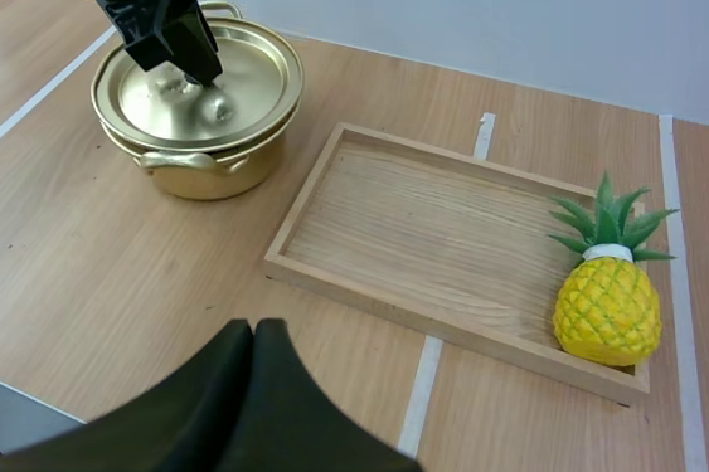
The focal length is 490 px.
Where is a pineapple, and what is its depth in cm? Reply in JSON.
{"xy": [607, 325], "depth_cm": 28.5}
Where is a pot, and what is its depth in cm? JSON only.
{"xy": [208, 142], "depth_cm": 36.5}
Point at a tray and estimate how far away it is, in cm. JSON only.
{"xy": [412, 233], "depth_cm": 39.0}
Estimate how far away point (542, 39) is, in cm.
47.1
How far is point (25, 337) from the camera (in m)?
0.349
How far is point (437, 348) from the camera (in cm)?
34.1
